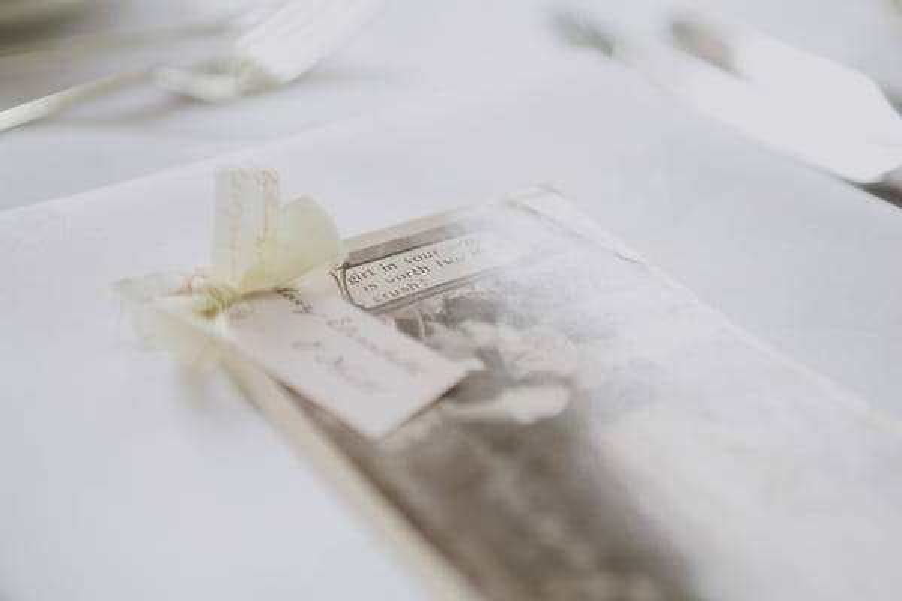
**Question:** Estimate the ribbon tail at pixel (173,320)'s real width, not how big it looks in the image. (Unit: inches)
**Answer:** 0.5 inches

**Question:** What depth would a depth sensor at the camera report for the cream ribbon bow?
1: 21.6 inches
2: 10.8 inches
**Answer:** 2

